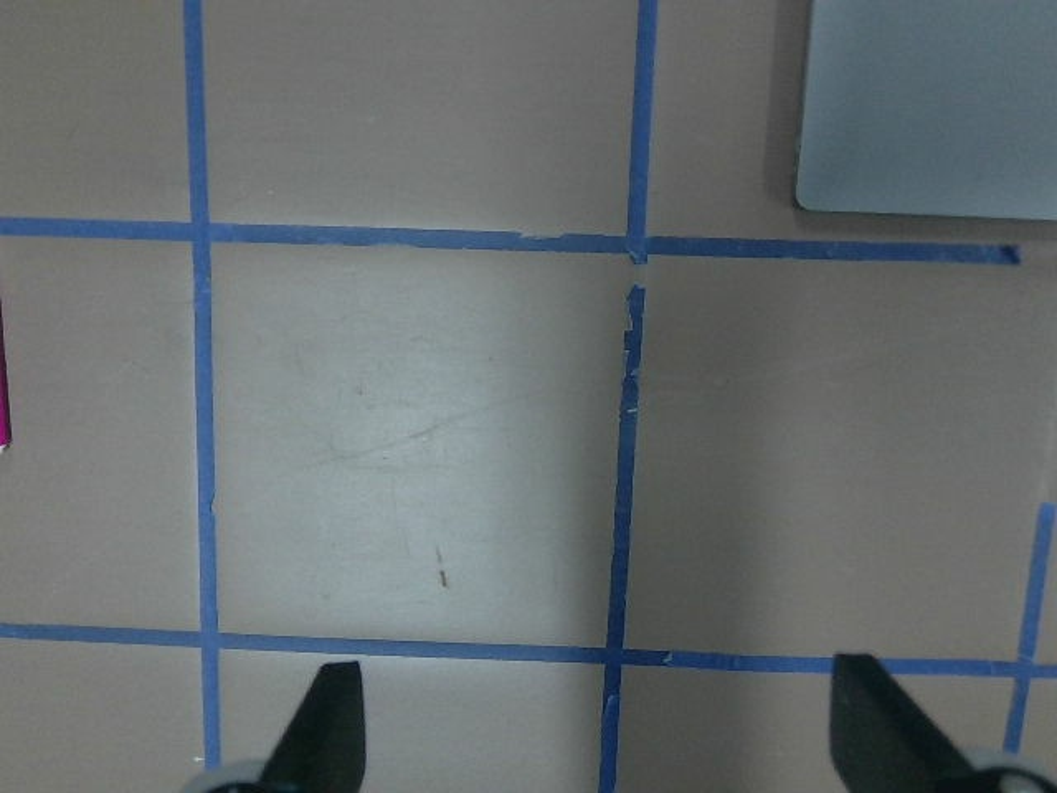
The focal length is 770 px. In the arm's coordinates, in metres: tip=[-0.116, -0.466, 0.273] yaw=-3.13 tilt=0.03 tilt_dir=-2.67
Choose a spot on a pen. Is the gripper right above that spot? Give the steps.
Pen: at (5, 372)
Going straight down, the gripper lands at: (544, 451)
Offset right in the picture: about -0.304 m
Offset up in the picture: about 0.054 m
Picture right, in the arm's axes = (cos(yaw), sin(yaw)) = (cos(-3.13), sin(-3.13)) = (-1.000, -0.012)
Picture up, in the arm's axes = (-sin(yaw), cos(yaw)) = (0.012, -1.000)
Move = offset right * picture right + offset up * picture up = -0.304 * (-1.000, -0.012) + 0.054 * (0.012, -1.000) = (0.305, -0.050) m
Target = tip + move = (-0.116, -0.466) + (0.305, -0.050) = (0.189, -0.516) m
Length of the move = sqrt(0.305^2 + (-0.050)^2) = 0.309 m
Lined up (within 0.02 m)? 0.309 >= 0.02, so no
